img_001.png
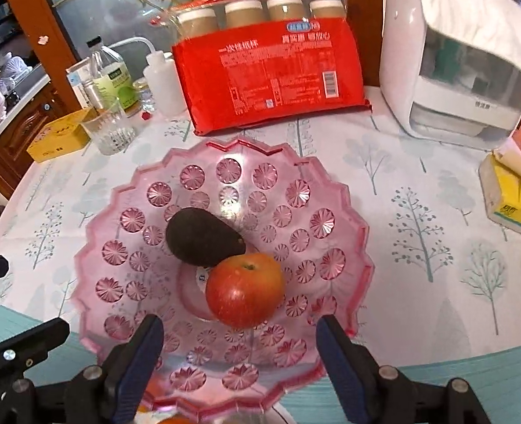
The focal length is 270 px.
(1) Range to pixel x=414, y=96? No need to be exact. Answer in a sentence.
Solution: It's about 313 millimetres away.
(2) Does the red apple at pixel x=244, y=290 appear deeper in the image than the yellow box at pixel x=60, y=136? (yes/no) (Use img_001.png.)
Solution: no
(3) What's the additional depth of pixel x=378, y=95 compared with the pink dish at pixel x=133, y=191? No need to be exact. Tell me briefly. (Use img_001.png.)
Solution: Around 178 millimetres deeper.
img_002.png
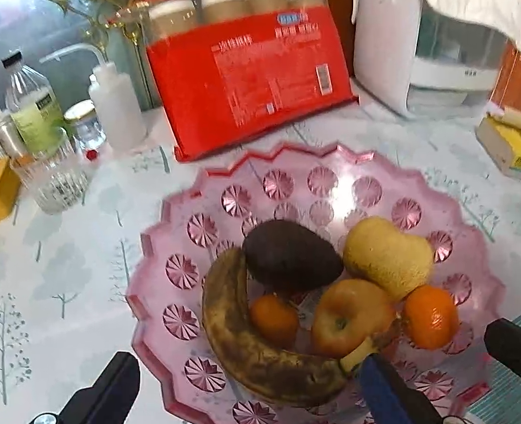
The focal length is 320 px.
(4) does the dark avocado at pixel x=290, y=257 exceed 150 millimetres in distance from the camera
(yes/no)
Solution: yes
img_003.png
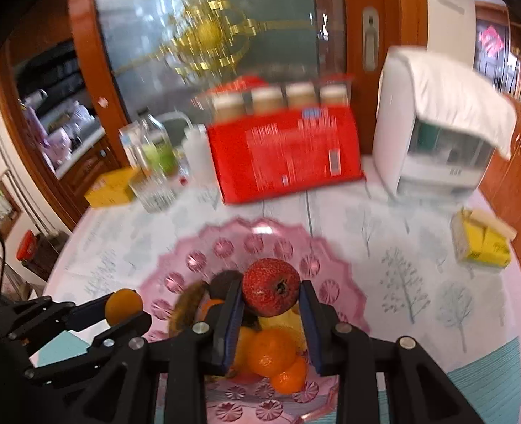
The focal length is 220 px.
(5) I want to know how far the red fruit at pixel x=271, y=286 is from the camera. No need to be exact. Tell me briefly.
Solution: Close to 102 millimetres.
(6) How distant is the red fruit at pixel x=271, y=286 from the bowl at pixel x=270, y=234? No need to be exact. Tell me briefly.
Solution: Looks like 193 millimetres.
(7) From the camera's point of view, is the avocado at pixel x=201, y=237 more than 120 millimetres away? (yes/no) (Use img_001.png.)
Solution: yes
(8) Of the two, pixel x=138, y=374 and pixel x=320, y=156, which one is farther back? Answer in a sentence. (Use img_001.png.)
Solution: That would be pixel x=320, y=156.
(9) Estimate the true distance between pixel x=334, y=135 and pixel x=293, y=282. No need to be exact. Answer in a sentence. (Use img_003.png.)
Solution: The distance is about 333 millimetres.
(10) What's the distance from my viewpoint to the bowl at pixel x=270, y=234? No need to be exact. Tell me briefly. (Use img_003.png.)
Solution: Somewhere near 295 millimetres.
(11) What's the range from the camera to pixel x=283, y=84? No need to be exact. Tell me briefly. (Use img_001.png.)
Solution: Roughly 363 millimetres from the viewpoint.
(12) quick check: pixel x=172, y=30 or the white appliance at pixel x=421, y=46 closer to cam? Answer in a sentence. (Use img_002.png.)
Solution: Pixel x=172, y=30 is nearer.
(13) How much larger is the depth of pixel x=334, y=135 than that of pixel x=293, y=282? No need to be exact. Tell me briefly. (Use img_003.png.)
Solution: by 256 millimetres
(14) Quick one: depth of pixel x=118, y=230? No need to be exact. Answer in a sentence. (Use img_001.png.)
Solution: I'd say 263 millimetres.
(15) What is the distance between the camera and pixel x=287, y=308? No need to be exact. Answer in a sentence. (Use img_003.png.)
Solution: That's 105 millimetres.
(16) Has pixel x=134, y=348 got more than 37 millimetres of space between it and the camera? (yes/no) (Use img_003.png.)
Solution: yes
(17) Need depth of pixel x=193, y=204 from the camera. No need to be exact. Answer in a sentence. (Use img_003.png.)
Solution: It's 448 millimetres away.
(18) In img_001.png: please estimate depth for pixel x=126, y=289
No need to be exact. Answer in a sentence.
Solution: It's 238 millimetres away.
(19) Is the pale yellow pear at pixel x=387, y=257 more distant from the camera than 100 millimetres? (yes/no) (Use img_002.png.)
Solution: yes
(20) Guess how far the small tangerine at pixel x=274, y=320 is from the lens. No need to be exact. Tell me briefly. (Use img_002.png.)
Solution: About 218 millimetres from the camera.
